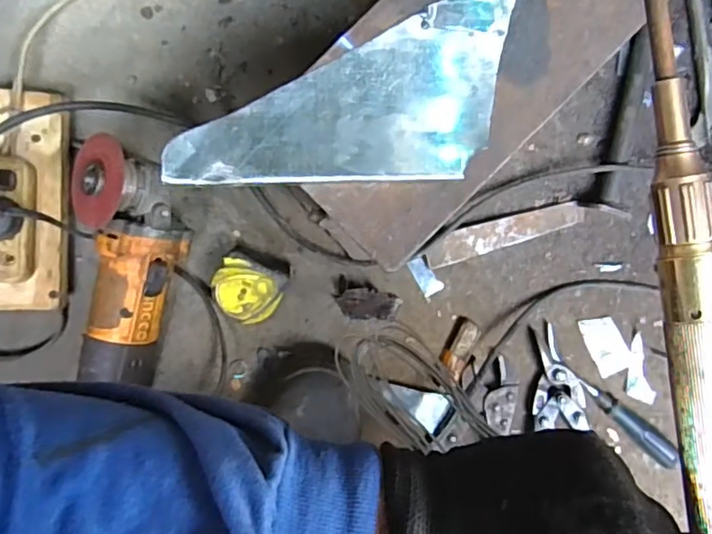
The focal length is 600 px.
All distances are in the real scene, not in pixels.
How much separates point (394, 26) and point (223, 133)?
120 millimetres

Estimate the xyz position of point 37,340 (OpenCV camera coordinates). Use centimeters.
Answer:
(-30.3, 7.2, 64.4)

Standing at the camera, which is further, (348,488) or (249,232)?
(249,232)

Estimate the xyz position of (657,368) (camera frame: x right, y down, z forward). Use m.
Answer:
(0.349, 0.117, 0.640)

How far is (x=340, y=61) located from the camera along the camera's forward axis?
366 mm

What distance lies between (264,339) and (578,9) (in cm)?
43.4

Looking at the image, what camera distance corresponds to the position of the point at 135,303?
1.891 feet

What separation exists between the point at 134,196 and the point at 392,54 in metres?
0.294

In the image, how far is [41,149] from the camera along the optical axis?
0.609 metres

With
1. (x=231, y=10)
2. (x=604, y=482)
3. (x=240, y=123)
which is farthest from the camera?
(x=231, y=10)

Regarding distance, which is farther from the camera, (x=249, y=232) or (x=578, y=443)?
(x=249, y=232)

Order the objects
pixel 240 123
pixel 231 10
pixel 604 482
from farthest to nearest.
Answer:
pixel 231 10 → pixel 240 123 → pixel 604 482

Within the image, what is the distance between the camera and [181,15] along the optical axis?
61.9 centimetres

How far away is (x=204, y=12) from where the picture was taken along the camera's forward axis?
2.025 ft

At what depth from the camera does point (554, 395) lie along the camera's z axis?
2.054 feet

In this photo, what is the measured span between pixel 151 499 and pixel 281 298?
40.2 cm

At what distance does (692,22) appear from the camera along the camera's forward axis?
58.7 centimetres

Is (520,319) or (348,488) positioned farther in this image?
(520,319)

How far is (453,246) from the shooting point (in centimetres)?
61.3

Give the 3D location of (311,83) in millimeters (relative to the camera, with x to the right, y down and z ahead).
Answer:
(-24, -109, 367)

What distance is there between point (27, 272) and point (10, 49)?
21.5 cm

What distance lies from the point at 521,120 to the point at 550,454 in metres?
0.226

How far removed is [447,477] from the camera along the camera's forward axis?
0.720 ft
